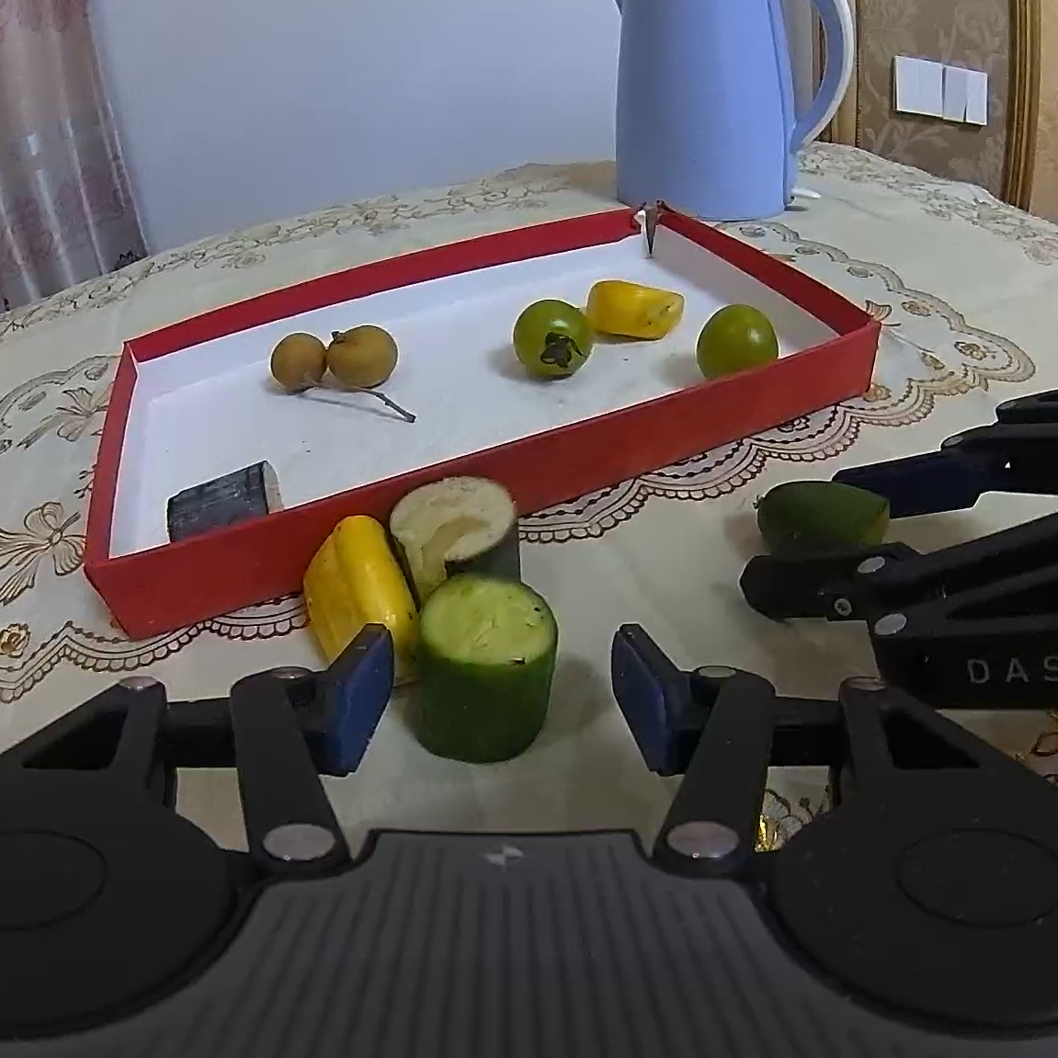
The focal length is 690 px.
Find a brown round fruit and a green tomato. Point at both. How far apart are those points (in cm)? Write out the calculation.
Brown round fruit: at (362, 354), depth ~ 29.3 cm
Green tomato: at (551, 334), depth ~ 28.3 cm
Offset across the image ~ 8.2 cm
Depth offset = 29.3 - 28.3 = 1.0 cm
Distance = sqrt(offset across the image**2 + depth offset**2) = sqrt(8.2**2 + 1.0**2) = 8.3 cm
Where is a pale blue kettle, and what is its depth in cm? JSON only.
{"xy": [710, 134], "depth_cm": 46.8}
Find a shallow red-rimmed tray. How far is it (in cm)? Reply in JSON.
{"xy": [194, 413], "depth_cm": 30.8}
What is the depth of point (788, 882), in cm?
5.1
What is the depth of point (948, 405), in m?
0.26
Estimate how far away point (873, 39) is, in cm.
75.1
